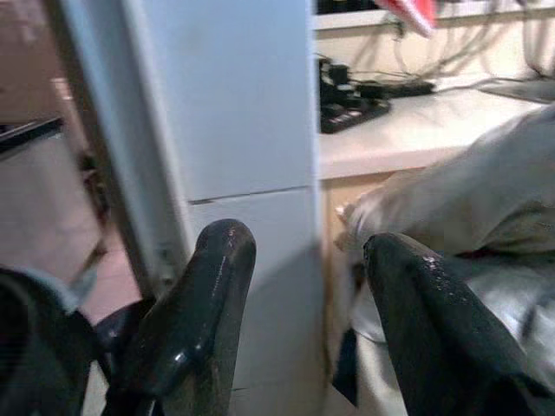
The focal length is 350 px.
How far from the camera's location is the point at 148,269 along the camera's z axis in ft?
1.24

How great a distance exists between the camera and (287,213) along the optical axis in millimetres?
373

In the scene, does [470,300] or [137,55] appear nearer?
[470,300]

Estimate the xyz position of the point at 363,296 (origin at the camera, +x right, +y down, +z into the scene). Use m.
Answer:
(0.077, 0.082, 0.325)

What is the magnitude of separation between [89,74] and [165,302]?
10.76 inches

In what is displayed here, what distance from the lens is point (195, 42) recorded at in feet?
0.91

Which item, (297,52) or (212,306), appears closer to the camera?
(212,306)

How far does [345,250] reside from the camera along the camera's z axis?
397 mm

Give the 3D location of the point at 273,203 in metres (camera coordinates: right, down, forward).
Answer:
(-0.007, -0.004, 0.363)

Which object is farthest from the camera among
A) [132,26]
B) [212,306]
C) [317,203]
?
[317,203]

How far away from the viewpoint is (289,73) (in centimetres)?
30.1

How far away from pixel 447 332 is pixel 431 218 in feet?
0.87

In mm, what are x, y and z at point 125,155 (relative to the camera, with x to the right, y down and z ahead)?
(-135, -45, 306)

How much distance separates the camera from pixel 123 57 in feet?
0.90

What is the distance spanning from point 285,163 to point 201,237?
0.26 m

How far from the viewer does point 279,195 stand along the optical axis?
36.0cm

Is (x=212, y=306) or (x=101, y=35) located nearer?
(x=212, y=306)

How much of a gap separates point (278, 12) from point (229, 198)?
16.9 cm

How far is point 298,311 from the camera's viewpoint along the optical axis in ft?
1.47

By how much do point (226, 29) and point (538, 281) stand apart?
0.981ft

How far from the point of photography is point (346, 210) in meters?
0.41

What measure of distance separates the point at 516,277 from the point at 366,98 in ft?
2.15

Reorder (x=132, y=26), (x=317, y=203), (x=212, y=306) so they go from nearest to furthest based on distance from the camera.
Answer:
(x=212, y=306)
(x=132, y=26)
(x=317, y=203)
